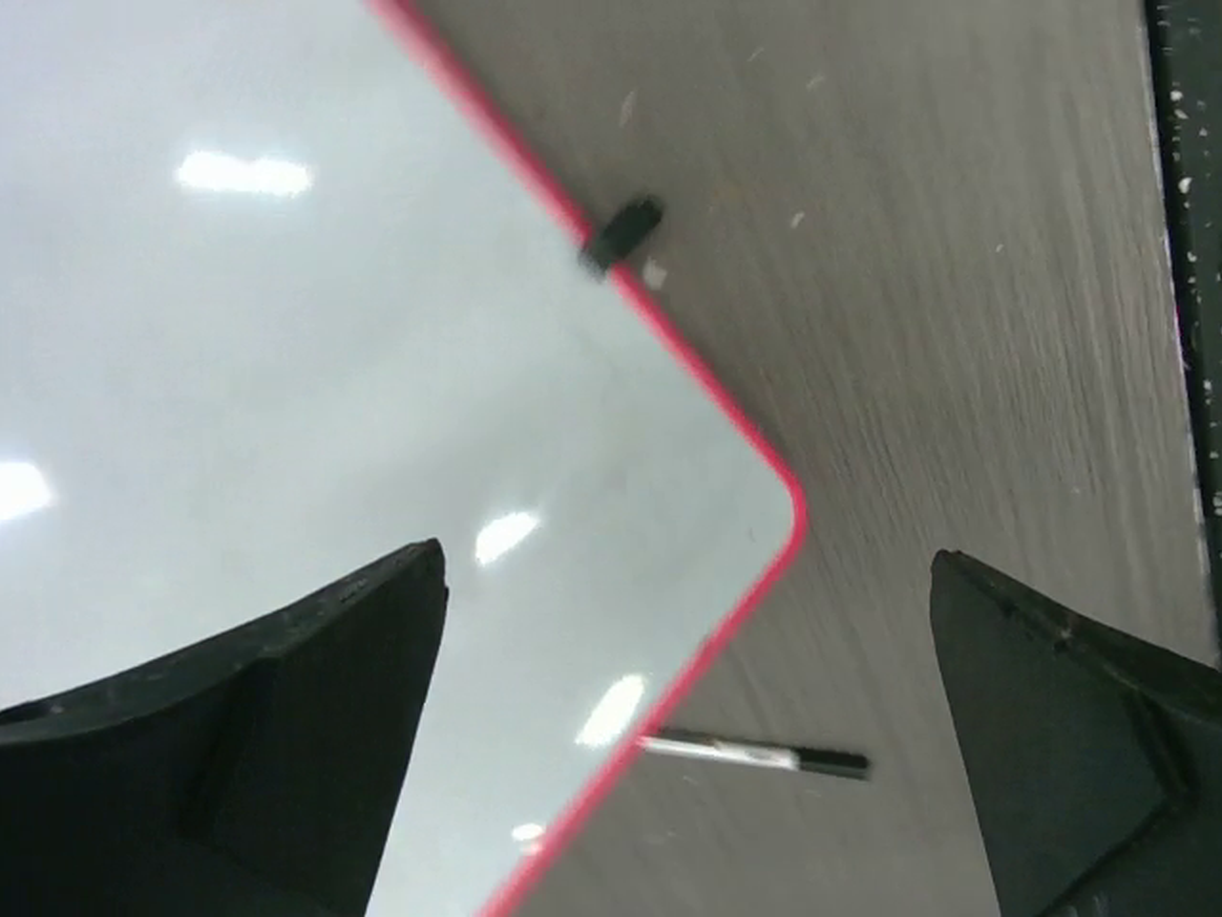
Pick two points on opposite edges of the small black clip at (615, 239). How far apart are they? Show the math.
True span ≈ 3.6 cm
Endpoints: (587, 266), (657, 201)
Span in the image = √((657 - 587)² + (266 - 201)²) = 96 px
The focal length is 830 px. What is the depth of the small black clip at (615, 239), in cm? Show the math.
Depth = focal length × true span / span in the image = 830 × 3.6 / 96 = 31.1 cm
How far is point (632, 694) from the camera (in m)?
0.32
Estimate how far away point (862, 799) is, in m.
0.48
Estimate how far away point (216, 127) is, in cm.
25.9
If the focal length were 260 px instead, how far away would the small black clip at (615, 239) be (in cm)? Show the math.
Depth = focal length × true span / span in the image = 260 × 3.6 / 96 = 9.8 cm
